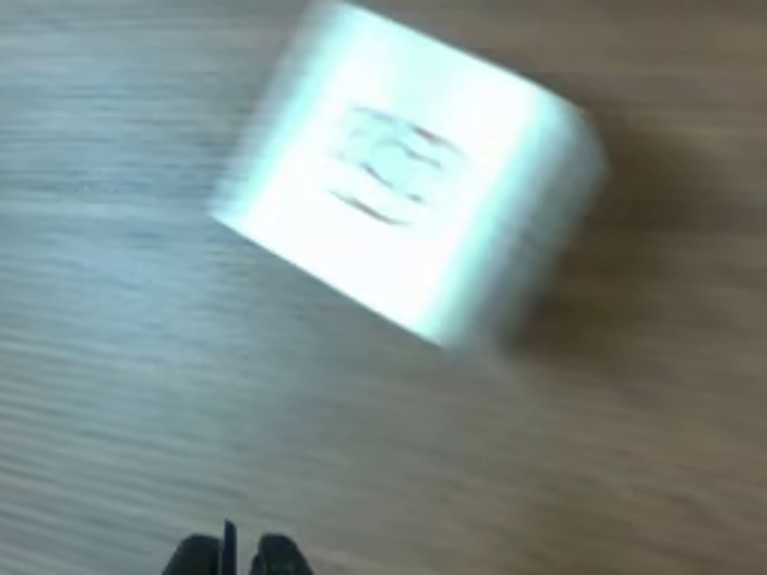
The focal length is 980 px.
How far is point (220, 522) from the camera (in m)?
0.15
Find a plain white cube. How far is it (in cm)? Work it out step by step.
Location: (411, 184)
Edges: (354, 298), (475, 57)
Size in the image = sqrt((475 - 354)**2 + (298 - 57)**2) = 270 px
Actual size ~ 3.0 cm
Depth = focal length * actual size / size in the image = 980 * 3.0 / 270 = 10.9 cm
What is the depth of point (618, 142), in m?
0.13
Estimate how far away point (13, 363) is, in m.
0.17
